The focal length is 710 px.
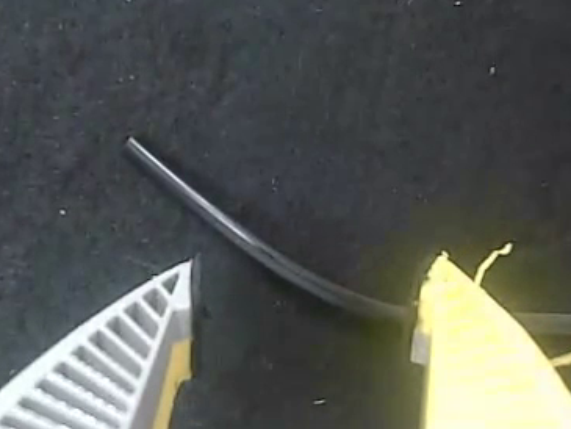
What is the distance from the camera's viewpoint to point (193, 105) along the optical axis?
0.16 m

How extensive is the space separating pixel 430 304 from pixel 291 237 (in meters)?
0.05

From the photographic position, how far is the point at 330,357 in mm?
158

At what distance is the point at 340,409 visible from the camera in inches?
6.22

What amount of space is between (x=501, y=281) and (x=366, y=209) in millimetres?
34

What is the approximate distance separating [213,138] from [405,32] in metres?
0.05

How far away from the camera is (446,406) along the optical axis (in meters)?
0.09

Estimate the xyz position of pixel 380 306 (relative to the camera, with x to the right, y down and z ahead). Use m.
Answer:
(0.021, 0.020, 0.160)

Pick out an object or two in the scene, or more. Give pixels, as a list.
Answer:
- black cord (237,234)

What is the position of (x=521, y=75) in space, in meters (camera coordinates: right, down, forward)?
(0.055, -0.032, 0.167)

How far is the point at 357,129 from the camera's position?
0.16 meters

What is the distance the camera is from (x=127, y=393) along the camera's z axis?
96mm

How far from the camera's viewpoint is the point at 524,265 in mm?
164

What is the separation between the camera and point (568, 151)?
16.7 cm
